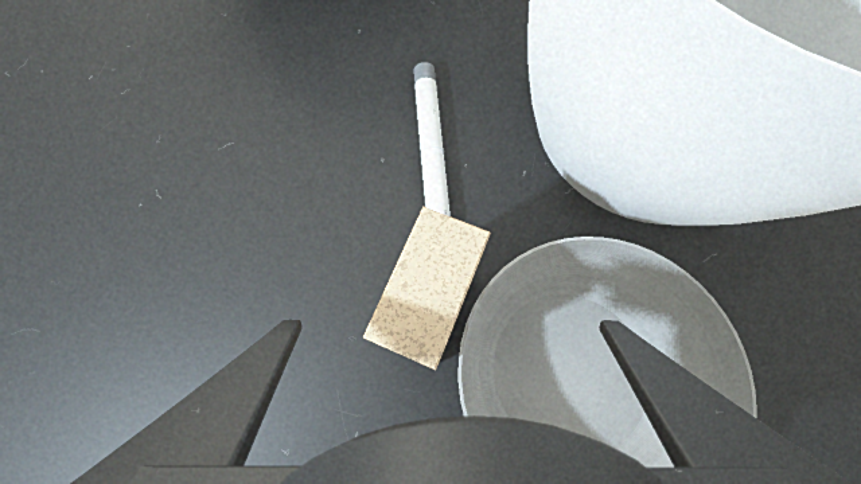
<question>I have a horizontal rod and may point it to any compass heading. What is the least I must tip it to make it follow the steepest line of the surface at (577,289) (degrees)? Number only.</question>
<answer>53</answer>
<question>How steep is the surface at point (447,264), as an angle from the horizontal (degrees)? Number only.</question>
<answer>0</answer>
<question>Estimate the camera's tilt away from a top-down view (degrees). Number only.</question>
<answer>16</answer>
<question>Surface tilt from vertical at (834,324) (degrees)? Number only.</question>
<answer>90</answer>
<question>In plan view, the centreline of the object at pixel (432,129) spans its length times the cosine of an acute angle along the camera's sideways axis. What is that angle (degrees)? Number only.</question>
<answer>85</answer>
